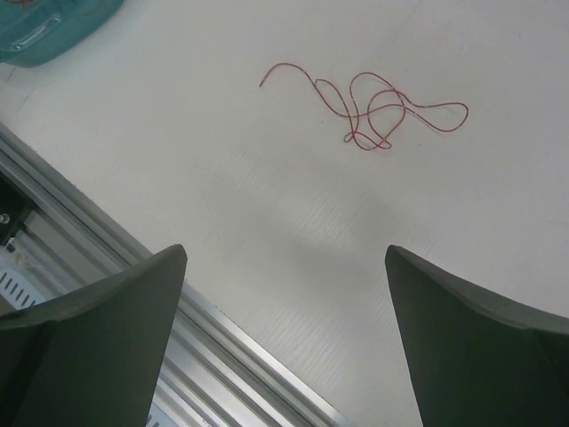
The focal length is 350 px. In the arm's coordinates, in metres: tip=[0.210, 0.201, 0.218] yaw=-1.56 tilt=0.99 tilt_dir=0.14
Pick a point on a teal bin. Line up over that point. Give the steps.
Teal bin: at (38, 28)
Where the gripper would land: (323, 254)
Gap right in the image ≈ -0.279 m
Gap up in the image ≈ 0.228 m
Image right, in the arm's axes = (cos(yaw), sin(yaw)) = (cos(-1.56), sin(-1.56)) = (0.011, -1.000)
Image up, in the arm's axes = (-sin(yaw), cos(yaw)) = (1.000, 0.011)
Move = gap right × image right + gap up × image up = -0.279 × (0.011, -1.000) + 0.228 × (1.000, 0.011) = (0.225, 0.282) m
Target = tip + move = (0.210, 0.201) + (0.225, 0.282) = (0.435, 0.483) m
Length of the move = √(0.225² + 0.282²) = 0.361 m
Lined up already (within 0.02 m)? 0.361 ≥ 0.02, so no
